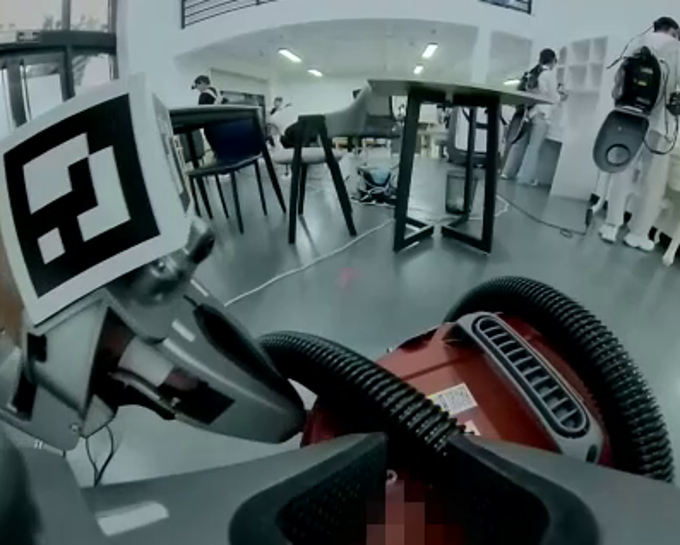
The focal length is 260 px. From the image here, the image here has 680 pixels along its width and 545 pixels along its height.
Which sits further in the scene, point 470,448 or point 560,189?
point 560,189

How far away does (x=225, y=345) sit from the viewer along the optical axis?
17.1 cm

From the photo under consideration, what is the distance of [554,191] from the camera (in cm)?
218.6

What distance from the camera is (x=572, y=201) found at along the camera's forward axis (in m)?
2.041

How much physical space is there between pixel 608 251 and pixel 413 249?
135.2 cm

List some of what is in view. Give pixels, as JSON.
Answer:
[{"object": "hose", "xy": [363, 383]}]

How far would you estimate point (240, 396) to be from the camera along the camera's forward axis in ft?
0.378

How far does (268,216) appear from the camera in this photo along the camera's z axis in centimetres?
194.4

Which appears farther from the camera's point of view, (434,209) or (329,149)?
(434,209)

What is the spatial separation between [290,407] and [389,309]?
80.1 cm

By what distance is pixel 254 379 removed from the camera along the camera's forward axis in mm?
133

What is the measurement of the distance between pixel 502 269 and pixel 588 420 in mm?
1151

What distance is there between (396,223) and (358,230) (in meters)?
0.369

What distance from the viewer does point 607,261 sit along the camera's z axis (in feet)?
3.339

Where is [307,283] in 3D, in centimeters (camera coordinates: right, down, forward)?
(-13.8, 4.6, 112.1)

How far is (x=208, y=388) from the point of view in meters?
0.108

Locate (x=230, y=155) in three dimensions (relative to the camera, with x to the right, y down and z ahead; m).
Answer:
(-0.787, -0.814, 1.798)

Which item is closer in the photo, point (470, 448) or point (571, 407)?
point (470, 448)
